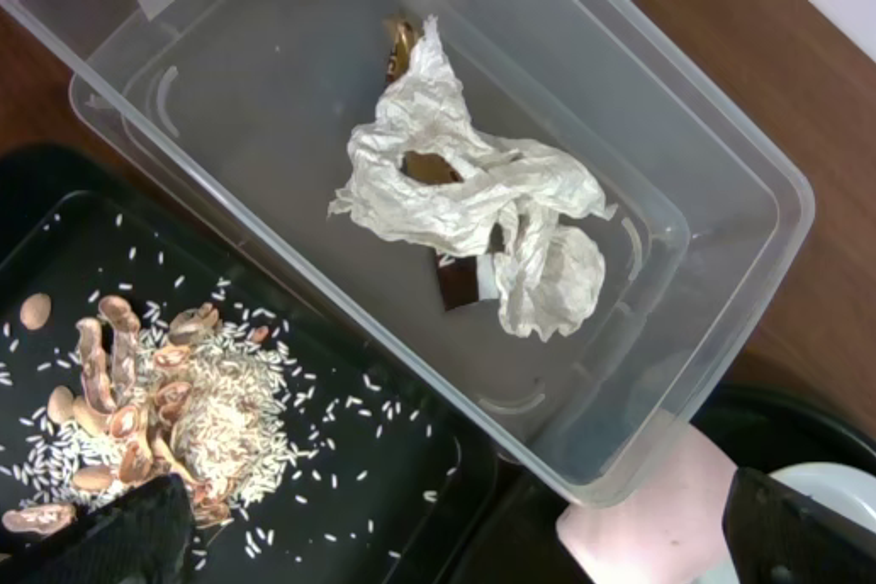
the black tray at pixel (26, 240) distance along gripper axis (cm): 18.8
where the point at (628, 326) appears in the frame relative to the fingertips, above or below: above
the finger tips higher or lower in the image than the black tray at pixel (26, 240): lower
